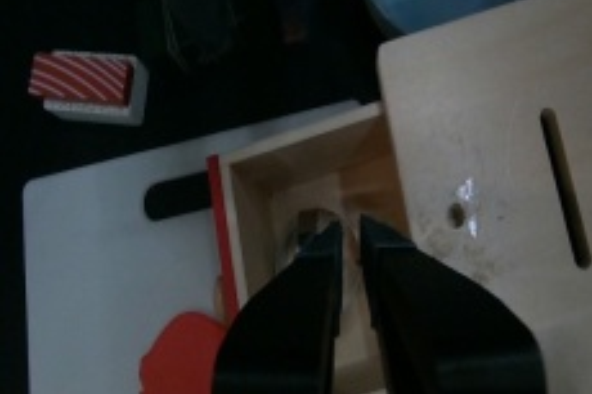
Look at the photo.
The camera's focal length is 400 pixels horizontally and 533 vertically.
Q: Looking at this picture, how long is the red-and-white striped toy, in millimetres? Tell me briefly.
A: close to 83 millimetres
